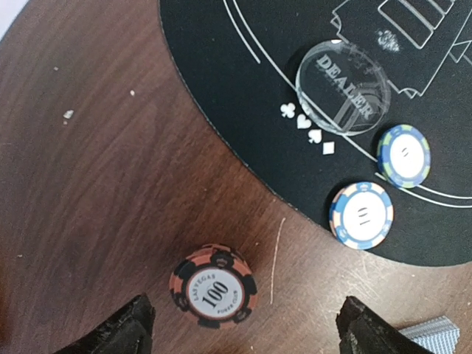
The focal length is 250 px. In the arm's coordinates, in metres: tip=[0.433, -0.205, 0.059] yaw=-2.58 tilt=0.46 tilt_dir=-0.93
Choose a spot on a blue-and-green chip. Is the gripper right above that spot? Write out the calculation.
Blue-and-green chip: at (403, 155)
Spot straight below the gripper: (246, 298)
Offset right in the picture ≈ 0.097 m
Offset up in the picture ≈ 0.073 m
Picture right, in the arm's axes = (cos(yaw), sin(yaw)) = (cos(-2.58), sin(-2.58)) = (-0.846, -0.533)
Picture up, in the arm's axes = (-sin(yaw), cos(yaw)) = (0.533, -0.846)
Move = offset right × picture right + offset up × picture up = 0.097 × (-0.846, -0.533) + 0.073 × (0.533, -0.846) = (-0.043, -0.113) m
Goal = tip + move = (0.433, -0.205) + (-0.043, -0.113) = (0.390, -0.318) m
Length of the move = √((-0.043)² + (-0.113)²) = 0.121 m
Lined up (within 0.02 m)? 0.121 ≥ 0.02, so no
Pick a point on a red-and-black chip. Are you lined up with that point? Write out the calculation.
Red-and-black chip: at (214, 286)
Spot straight below the gripper: (246, 298)
Offset right in the picture ≈ -0.015 m
Offset up in the picture ≈ 0.006 m
Picture right, in the arm's axes = (cos(yaw), sin(yaw)) = (cos(-2.58), sin(-2.58)) = (-0.846, -0.533)
Picture up, in the arm's axes = (-sin(yaw), cos(yaw)) = (0.533, -0.846)
Move = offset right × picture right + offset up × picture up = -0.015 × (-0.846, -0.533) + 0.006 × (0.533, -0.846) = (0.016, 0.003) m
Goal = tip + move = (0.433, -0.205) + (0.016, 0.003) = (0.449, -0.202) m
Length of the move = √(0.016² + 0.003²) = 0.016 m
Lined up (within 0.02 m)? 0.016 < 0.02, so yes
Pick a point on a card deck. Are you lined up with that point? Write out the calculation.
Card deck: at (431, 330)
Spot straight below the gripper: (246, 298)
Offset right in the picture ≈ 0.141 m
Offset up in the picture ≈ -0.056 m
Picture right, in the arm's axes = (cos(yaw), sin(yaw)) = (cos(-2.58), sin(-2.58)) = (-0.846, -0.533)
Picture up, in the arm's axes = (-sin(yaw), cos(yaw)) = (0.533, -0.846)
Move = offset right × picture right + offset up × picture up = 0.141 × (-0.846, -0.533) + (-0.056) × (0.533, -0.846) = (-0.149, -0.028) m
Goal = tip + move = (0.433, -0.205) + (-0.149, -0.028) = (0.284, -0.233) m
Length of the move = √((-0.149)² + (-0.028)²) = 0.152 m
Lined up (within 0.02 m)? 0.152 ≥ 0.02, so no
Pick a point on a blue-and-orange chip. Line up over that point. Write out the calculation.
Blue-and-orange chip: at (361, 214)
Spot straight below the gripper: (246, 298)
Offset right in the picture ≈ 0.066 m
Offset up in the picture ≈ 0.037 m
Picture right, in the arm's axes = (cos(yaw), sin(yaw)) = (cos(-2.58), sin(-2.58)) = (-0.846, -0.533)
Picture up, in the arm's axes = (-sin(yaw), cos(yaw)) = (0.533, -0.846)
Move = offset right × picture right + offset up × picture up = 0.066 × (-0.846, -0.533) + 0.037 × (0.533, -0.846) = (-0.036, -0.066) m
Goal = tip + move = (0.433, -0.205) + (-0.036, -0.066) = (0.397, -0.271) m
Length of the move = √((-0.036)² + (-0.066)²) = 0.075 m
Lined up to begin with (within 0.02 m)? 0.075 ≥ 0.02, so no
